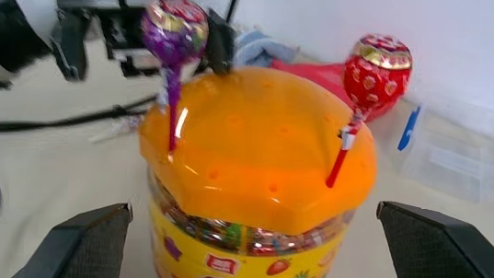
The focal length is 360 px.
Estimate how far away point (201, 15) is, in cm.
14.6
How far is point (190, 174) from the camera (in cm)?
17.0
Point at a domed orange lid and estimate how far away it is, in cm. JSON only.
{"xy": [253, 148], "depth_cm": 17.0}
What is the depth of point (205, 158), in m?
0.171
